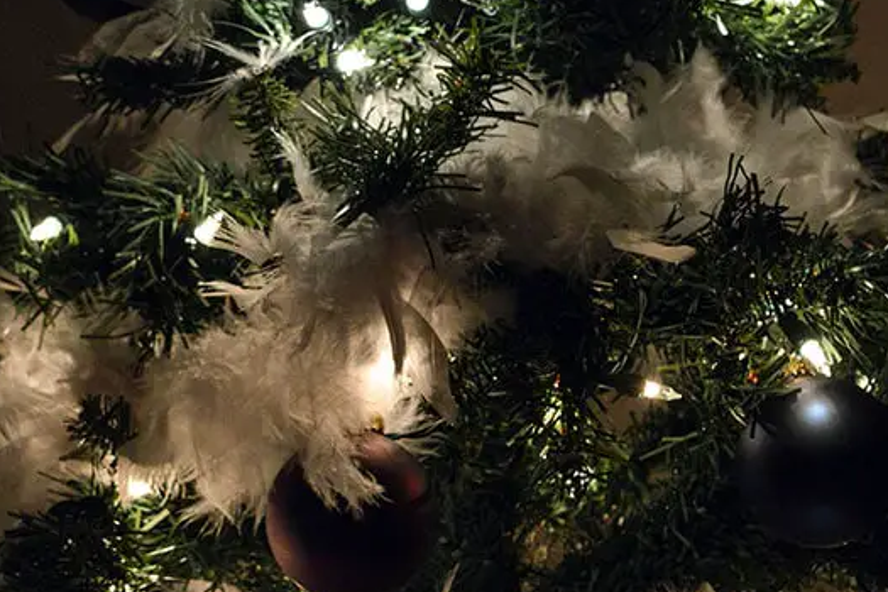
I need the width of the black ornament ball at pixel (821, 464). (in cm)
6.1 centimeters
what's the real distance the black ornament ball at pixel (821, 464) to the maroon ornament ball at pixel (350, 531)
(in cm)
16.4 centimeters
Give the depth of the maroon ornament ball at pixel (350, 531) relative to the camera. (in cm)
79.6 centimeters
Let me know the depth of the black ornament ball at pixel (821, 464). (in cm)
81.0 centimeters
